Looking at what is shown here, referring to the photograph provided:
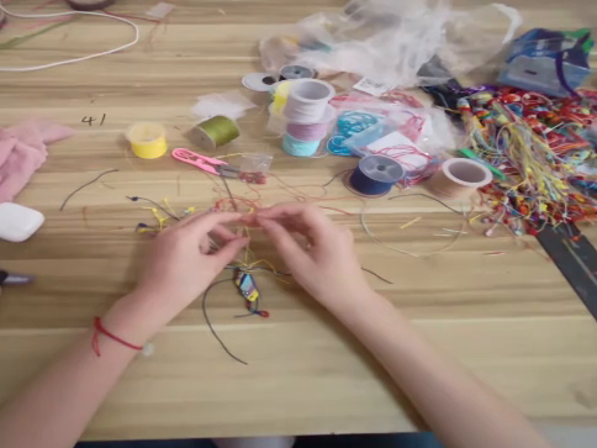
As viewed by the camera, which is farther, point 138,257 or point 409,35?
point 409,35

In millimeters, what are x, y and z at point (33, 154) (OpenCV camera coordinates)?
(-320, -107, 399)

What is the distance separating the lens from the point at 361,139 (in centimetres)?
50.0

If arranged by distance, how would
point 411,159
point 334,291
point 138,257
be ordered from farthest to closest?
point 411,159 > point 138,257 > point 334,291

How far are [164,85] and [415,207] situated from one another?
405mm

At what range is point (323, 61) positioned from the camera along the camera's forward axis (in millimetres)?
524

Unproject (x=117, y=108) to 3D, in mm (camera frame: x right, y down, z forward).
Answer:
(-250, -210, 473)

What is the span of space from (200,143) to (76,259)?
22.6cm

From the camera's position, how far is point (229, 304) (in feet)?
1.235

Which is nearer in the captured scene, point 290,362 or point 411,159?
point 290,362

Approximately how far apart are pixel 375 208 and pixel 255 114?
0.737 feet

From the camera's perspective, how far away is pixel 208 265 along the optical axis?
0.339 metres

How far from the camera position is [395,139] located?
0.502 m

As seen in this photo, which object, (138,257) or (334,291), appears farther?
(138,257)

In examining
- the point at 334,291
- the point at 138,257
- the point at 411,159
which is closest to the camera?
the point at 334,291

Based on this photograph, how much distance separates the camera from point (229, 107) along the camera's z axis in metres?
0.497

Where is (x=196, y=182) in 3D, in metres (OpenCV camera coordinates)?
(-0.119, -0.063, 0.435)

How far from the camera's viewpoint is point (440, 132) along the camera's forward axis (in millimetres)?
534

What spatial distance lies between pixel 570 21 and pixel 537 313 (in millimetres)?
743

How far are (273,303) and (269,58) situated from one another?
1.477ft

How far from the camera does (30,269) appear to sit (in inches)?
13.72

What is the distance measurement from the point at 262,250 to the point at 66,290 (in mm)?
196

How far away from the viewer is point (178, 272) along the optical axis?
321 millimetres
